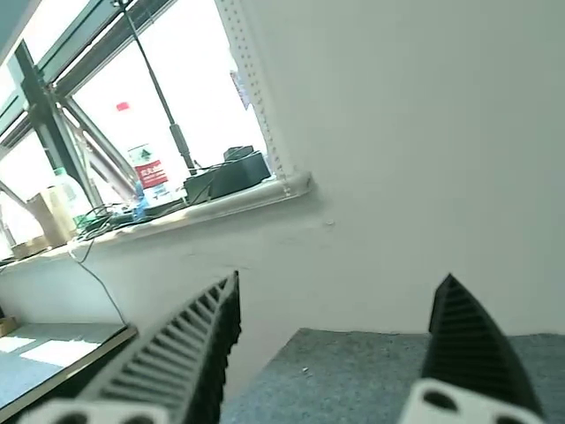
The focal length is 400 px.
In this picture, how far from the camera is the surface at 0,68?
around 1.001m

Please tell me the depth of the surface at 245,54 as seen from the camera.
around 0.596m

Depth to the surface at 78,44, please.
around 1.054m

depth from camera for the surface at 365,295
around 0.616m

Checking: how far is the surface at 252,67 from my camera right now?
around 0.597m

So which is further, the surface at 192,258 or the surface at 46,155?
the surface at 46,155

how far between the surface at 46,155 and the surface at 252,67
around 1.039m

